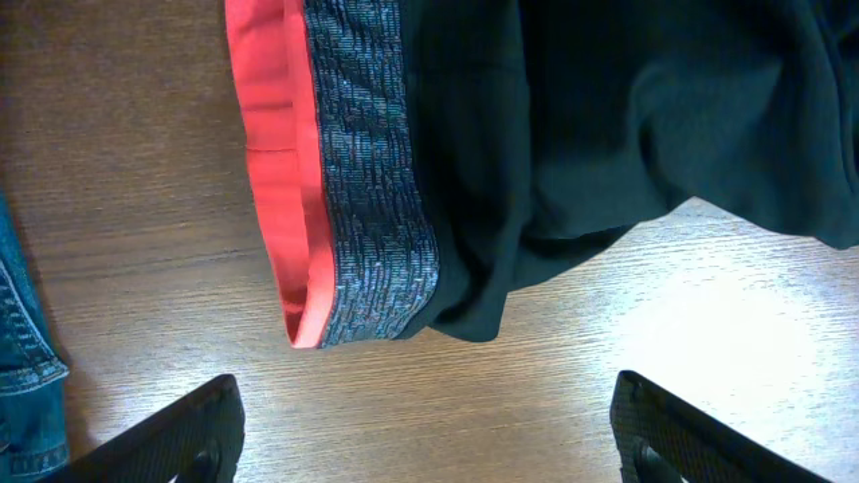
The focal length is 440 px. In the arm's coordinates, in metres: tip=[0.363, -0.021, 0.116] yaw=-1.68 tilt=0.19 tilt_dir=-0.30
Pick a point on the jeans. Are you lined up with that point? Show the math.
Jeans: at (34, 448)
Where the gripper would land: (421, 282)
Offset right in the picture ≈ -0.198 m
Offset up in the picture ≈ -0.107 m
Picture right, in the arm's axes = (cos(yaw), sin(yaw)) = (cos(-1.68), sin(-1.68)) = (-0.109, -0.994)
Picture up, in the arm's axes = (-sin(yaw), cos(yaw)) = (0.994, -0.109)
Move = offset right × picture right + offset up × picture up = -0.198 × (-0.109, -0.994) + (-0.107) × (0.994, -0.109) = (-0.085, 0.208) m
New position = tip + move = (0.363, -0.021) + (-0.085, 0.208) = (0.278, 0.187) m
Length of the move = √((-0.085)² + 0.208²) = 0.225 m
Lined up (within 0.02 m)? 0.225 ≥ 0.02, so no
